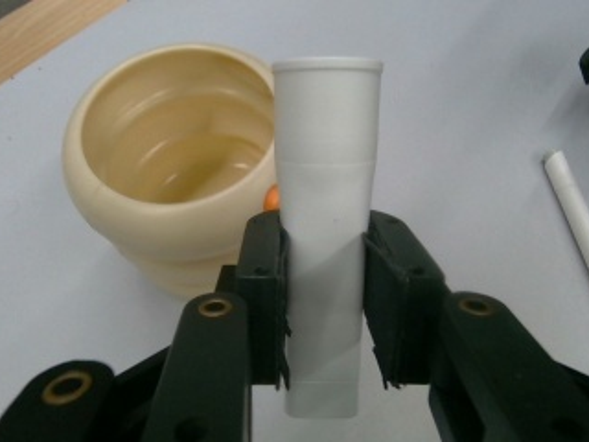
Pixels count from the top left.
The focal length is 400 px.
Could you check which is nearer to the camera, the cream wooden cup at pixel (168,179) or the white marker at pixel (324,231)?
the white marker

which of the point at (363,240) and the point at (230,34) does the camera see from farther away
the point at (230,34)

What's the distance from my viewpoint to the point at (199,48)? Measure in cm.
~17.6 centimeters

